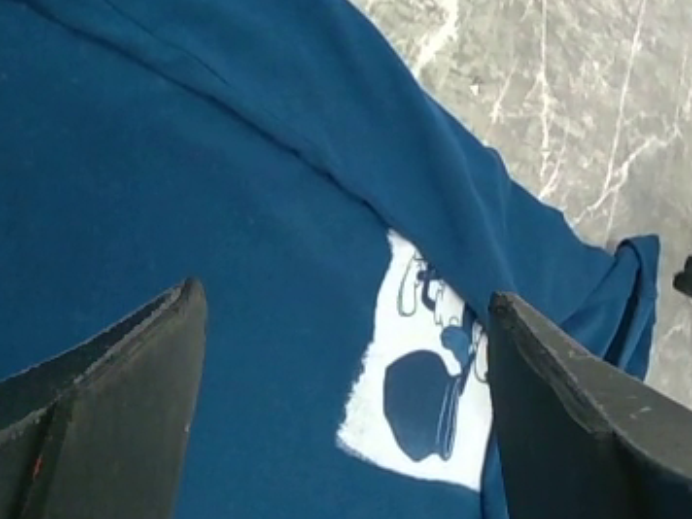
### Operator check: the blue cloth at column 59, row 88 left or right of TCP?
I'm going with left.

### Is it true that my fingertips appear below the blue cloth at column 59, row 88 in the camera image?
Yes.

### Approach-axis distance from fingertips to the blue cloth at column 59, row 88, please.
11.6 cm forward.

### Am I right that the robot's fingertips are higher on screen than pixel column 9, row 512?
Yes.

